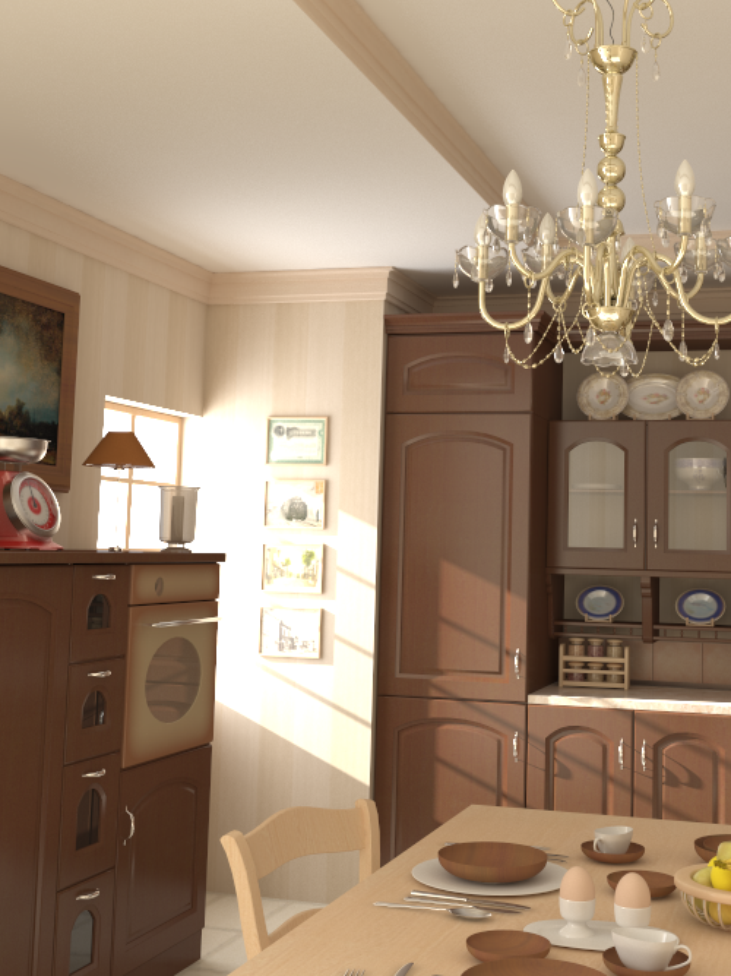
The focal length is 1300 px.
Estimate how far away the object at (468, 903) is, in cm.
220.8
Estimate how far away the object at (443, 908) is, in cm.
217.1
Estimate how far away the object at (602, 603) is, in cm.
536.5
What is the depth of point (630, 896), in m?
2.009
